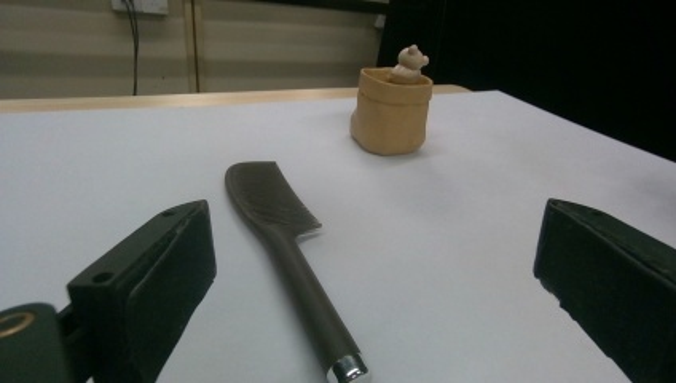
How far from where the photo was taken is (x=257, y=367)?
0.169 metres

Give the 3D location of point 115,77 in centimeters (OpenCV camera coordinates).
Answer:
(-81.7, -41.8, 125.8)

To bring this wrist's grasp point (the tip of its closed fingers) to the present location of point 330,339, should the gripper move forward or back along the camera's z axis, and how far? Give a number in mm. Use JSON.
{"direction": "forward", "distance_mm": 49}

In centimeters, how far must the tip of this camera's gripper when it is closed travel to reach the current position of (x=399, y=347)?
11.3

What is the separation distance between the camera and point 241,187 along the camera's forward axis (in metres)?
0.276

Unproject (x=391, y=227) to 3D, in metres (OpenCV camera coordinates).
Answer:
(0.042, 0.029, 0.277)

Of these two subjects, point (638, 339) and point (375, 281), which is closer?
point (638, 339)

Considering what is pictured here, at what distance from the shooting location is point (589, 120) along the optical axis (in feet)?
3.261

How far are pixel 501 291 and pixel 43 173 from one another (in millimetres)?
349

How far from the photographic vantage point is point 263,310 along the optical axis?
19.6cm

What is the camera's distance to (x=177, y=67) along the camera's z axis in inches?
53.77

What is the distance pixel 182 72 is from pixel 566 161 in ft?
4.559

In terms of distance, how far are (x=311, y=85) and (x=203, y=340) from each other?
1697mm

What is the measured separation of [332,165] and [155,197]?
0.159m

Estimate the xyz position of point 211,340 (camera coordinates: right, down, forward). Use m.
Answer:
(-0.065, 0.076, 0.176)

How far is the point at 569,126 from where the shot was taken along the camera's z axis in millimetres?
574

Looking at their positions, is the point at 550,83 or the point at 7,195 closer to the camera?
the point at 7,195

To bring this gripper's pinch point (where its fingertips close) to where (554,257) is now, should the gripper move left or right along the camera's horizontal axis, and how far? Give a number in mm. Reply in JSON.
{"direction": "right", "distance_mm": 44}

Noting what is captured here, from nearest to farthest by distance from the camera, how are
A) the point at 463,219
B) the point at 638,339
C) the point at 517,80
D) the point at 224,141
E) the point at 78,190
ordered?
1. the point at 638,339
2. the point at 78,190
3. the point at 463,219
4. the point at 224,141
5. the point at 517,80

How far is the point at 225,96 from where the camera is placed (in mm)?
500

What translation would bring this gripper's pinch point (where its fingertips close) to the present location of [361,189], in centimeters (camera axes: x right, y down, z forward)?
(1.1, -1.0, 20.3)

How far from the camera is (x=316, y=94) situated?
567 mm

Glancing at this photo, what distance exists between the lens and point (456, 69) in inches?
57.07

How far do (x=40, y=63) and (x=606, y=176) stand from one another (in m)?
1.542

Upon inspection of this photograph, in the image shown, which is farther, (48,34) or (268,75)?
(268,75)

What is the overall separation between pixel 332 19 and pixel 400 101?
1.458 m

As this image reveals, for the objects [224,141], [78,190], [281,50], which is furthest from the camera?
[281,50]
